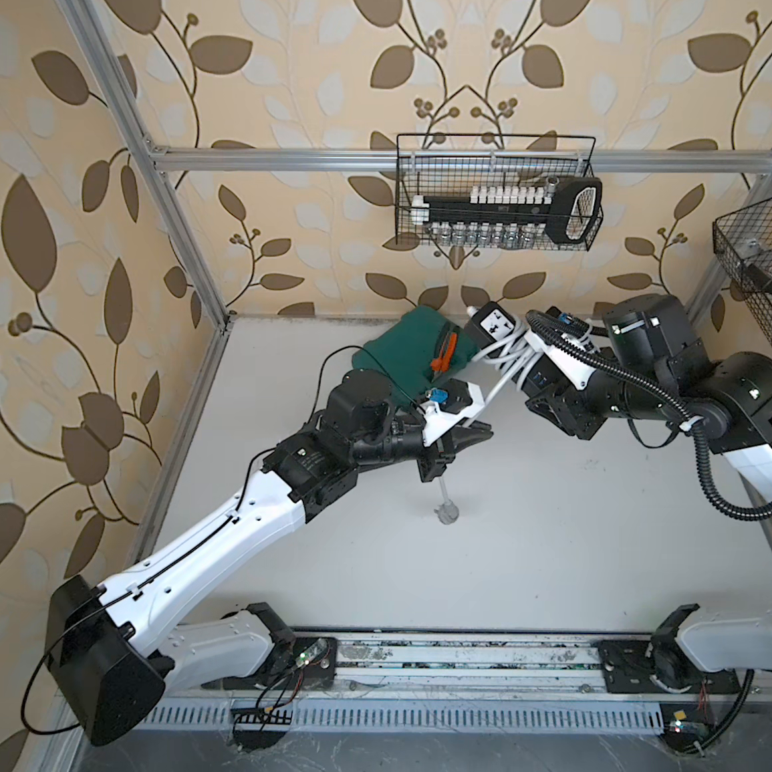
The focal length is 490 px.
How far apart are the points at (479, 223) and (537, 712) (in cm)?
77.6
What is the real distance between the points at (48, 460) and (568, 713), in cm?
84.5
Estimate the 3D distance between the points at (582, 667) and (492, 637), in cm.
14.2
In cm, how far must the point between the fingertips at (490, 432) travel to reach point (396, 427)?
14.0
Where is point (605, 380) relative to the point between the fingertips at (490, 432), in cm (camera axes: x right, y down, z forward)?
10.5, -7.3, -13.2
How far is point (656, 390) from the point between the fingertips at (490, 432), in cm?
27.1
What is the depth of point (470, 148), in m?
0.93
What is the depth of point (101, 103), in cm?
83.9
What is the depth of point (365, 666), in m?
0.76
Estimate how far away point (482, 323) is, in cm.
62.4
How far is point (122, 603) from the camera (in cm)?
41.1
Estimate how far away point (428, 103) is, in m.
0.87
